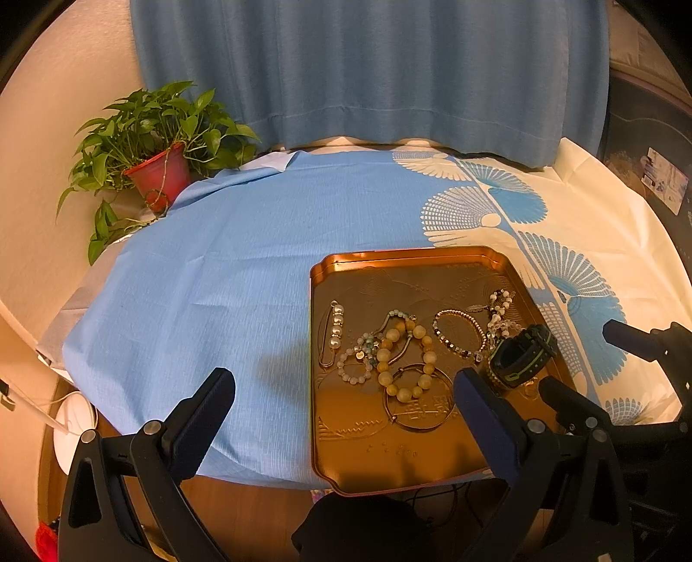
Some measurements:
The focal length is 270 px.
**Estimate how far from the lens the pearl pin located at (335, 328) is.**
Looks like 10.3 inches.

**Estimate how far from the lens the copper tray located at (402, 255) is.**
Looks like 12.8 inches.

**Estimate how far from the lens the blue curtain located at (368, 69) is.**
Looks like 17.8 inches.

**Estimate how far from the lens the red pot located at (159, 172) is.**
Looks like 15.8 inches.

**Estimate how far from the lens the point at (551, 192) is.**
Looks like 18.5 inches.

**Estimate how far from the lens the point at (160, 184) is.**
Looks like 16.5 inches.

